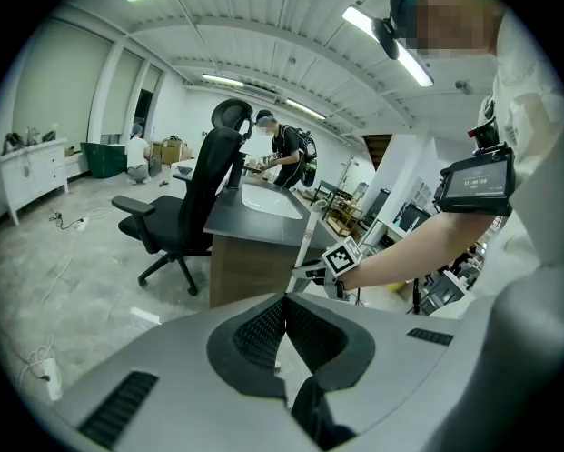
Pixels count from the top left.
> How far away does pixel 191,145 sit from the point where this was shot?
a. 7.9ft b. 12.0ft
b. 12.0ft
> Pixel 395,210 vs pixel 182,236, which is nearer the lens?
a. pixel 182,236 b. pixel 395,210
a. pixel 182,236
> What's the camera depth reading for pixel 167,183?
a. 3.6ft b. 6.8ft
b. 6.8ft
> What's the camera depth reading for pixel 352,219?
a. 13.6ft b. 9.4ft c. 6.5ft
b. 9.4ft
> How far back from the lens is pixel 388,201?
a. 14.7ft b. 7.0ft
b. 7.0ft
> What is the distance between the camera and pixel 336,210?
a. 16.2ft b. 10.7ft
b. 10.7ft
